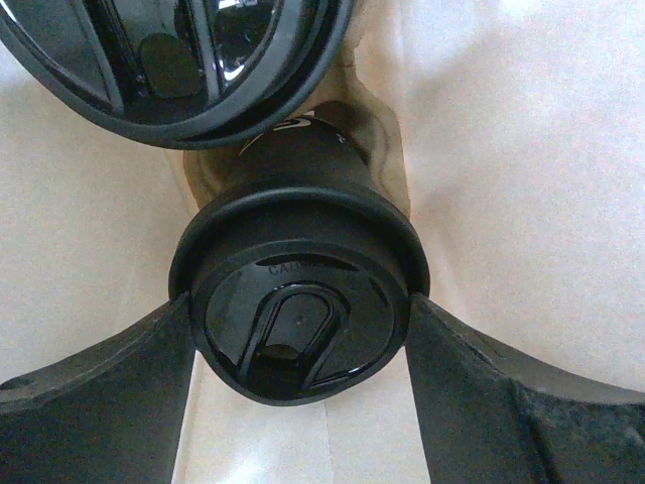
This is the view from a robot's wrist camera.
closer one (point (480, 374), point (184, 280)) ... Point (480, 374).
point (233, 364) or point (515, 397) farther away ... Point (233, 364).
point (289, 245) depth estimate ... 4.7 inches.
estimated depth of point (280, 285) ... 5.1 inches.
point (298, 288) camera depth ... 5.1 inches.
